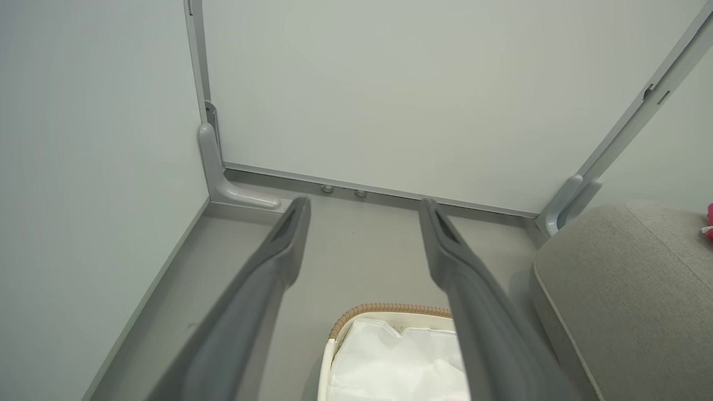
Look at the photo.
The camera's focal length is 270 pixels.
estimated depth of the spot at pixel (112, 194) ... 32 centimetres
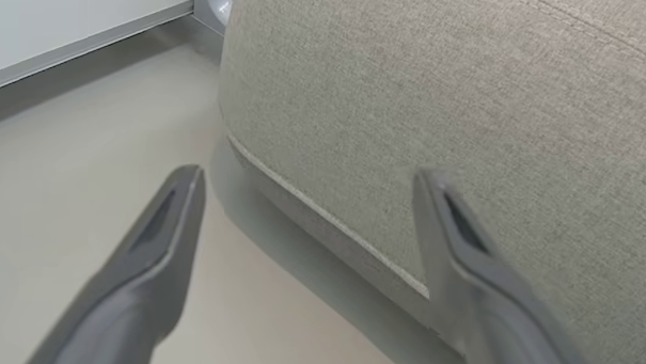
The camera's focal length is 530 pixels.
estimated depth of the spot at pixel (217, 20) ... 67 centimetres
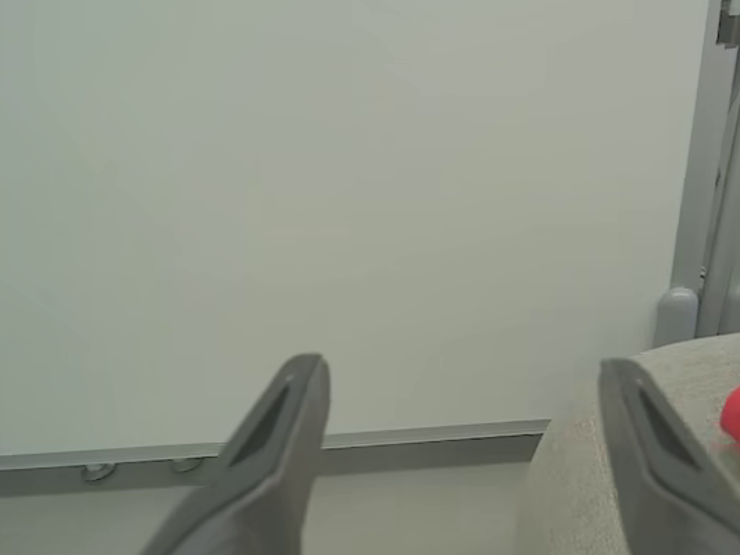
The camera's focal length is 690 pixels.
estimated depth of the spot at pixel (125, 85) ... 60 centimetres
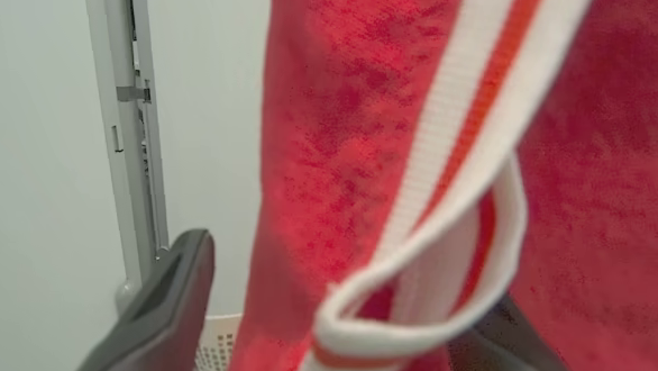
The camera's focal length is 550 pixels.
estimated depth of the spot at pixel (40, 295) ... 63 centimetres
